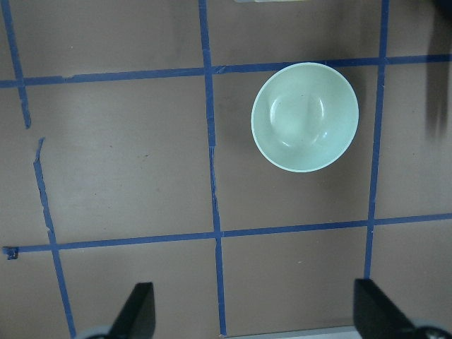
Any idea how wide the green bowl at column 305, row 113 is (mm)? Leave out the unit.
Answer:
132
depth of the green bowl at column 305, row 113
In mm, please. Leave out the unit.
Answer:
455
